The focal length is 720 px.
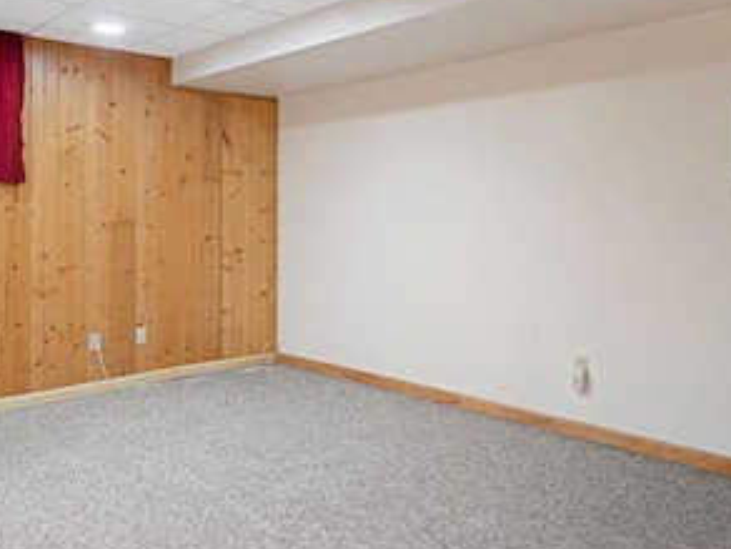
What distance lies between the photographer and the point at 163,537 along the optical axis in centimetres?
294

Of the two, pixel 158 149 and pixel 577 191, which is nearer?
pixel 577 191

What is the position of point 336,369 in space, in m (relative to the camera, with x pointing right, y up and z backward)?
(-0.20, -0.72, -5.71)

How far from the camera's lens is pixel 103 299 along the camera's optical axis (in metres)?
5.31

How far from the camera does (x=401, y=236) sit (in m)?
5.17

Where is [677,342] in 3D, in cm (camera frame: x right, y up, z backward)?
(160, -34, -361)

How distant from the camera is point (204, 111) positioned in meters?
5.68

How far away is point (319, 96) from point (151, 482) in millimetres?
3333

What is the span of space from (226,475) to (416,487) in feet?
3.02

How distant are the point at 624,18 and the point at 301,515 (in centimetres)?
281

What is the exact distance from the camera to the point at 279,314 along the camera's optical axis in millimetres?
6261

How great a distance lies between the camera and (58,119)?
5016mm

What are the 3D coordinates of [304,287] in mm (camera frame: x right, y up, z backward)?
(-479, -83, -6009)

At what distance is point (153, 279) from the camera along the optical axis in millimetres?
5533

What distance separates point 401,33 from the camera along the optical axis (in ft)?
12.7

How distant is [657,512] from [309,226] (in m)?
3.66

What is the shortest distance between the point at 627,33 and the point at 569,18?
0.41 metres

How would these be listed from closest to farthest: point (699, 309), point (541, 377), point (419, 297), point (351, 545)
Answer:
point (351, 545) → point (699, 309) → point (541, 377) → point (419, 297)

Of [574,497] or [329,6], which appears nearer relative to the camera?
[574,497]

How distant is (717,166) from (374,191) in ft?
8.39

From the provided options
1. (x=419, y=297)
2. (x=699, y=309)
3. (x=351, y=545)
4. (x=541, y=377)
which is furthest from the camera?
(x=419, y=297)

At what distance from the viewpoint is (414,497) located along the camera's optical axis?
324 cm

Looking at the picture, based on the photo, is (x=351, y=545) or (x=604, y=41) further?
(x=604, y=41)
